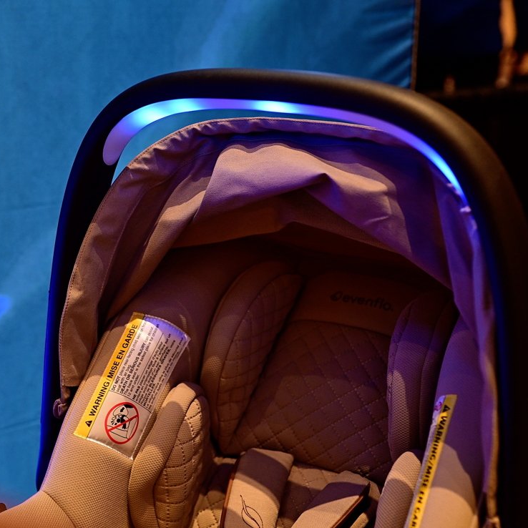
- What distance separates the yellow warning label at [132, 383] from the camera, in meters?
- 0.926 m.
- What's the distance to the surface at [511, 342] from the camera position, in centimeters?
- Around 71.5 cm.
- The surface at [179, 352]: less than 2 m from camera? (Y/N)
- Y
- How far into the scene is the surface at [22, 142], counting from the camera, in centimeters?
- It's 124.8 cm away.
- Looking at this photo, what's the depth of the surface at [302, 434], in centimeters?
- 100.8 cm, roughly.
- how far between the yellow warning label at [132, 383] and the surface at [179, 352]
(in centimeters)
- Straight line: 5.5 cm.
